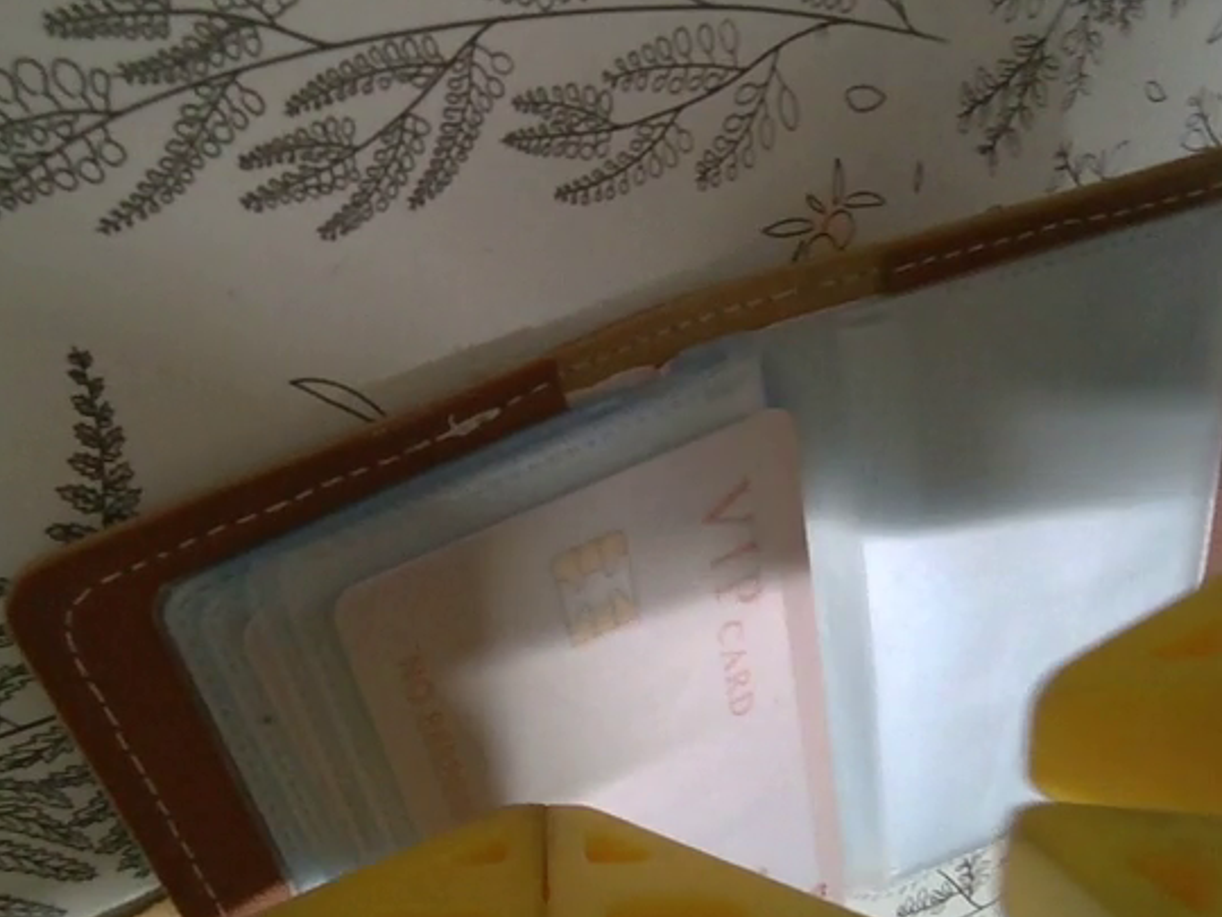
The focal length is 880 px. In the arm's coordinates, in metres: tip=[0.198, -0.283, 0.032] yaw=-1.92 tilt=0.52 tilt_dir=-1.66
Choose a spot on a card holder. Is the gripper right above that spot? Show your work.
Card holder: pixel (1005, 386)
Spot straight below the gripper: (515, 811)
Error right in the image ≈ 0.070 m
Error up in the image ≈ 0.042 m
Image right, in the arm's axes = (cos(yaw), sin(yaw)) = (cos(-1.92), sin(-1.92)) = (-0.342, -0.940)
Image up, in the arm's axes = (-sin(yaw), cos(yaw)) = (0.940, -0.342)
Move = error right × image right + error up × image up = 0.070 × (-0.342, -0.940) + 0.042 × (0.940, -0.342) = (0.016, -0.080) m
Target = tip + move = (0.198, -0.283) + (0.016, -0.080) = (0.214, -0.363) m
Length of the move = √(0.016² + (-0.080)²) = 0.082 m
Lined up (within 0.02 m)? 0.082 ≥ 0.02, so no
